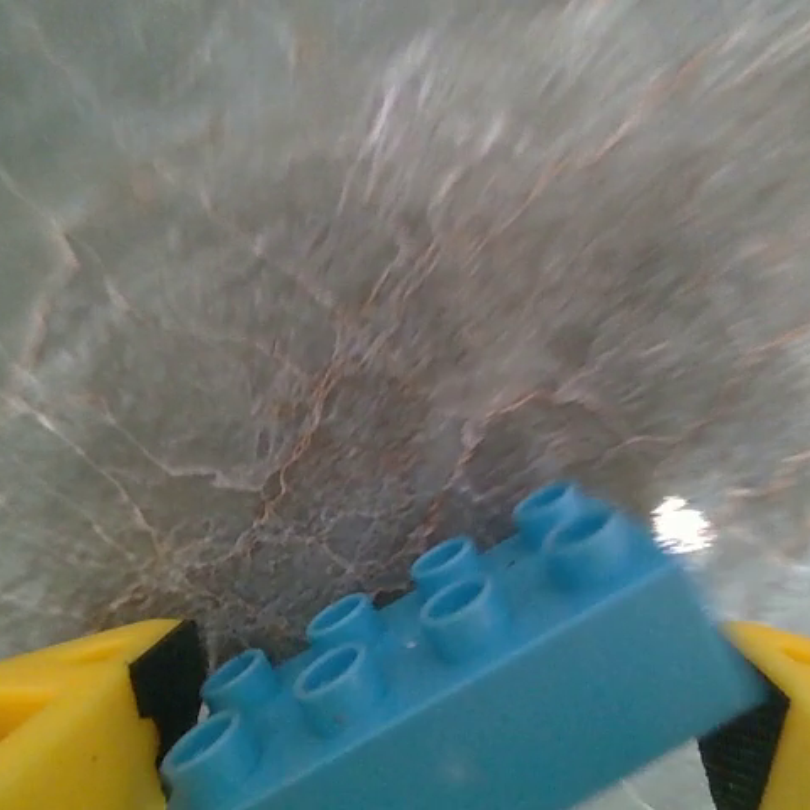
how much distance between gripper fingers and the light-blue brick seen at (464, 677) About 2.9cm straight-line.
